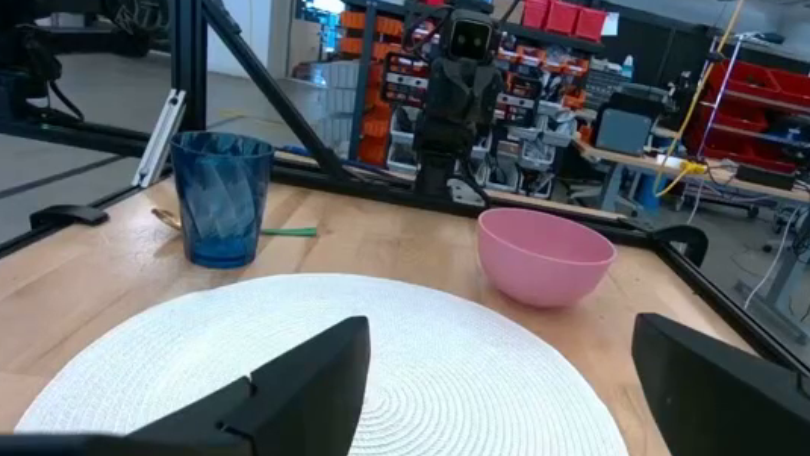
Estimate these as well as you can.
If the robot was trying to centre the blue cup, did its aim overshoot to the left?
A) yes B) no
B)
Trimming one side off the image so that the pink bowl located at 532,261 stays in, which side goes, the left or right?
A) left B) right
A)
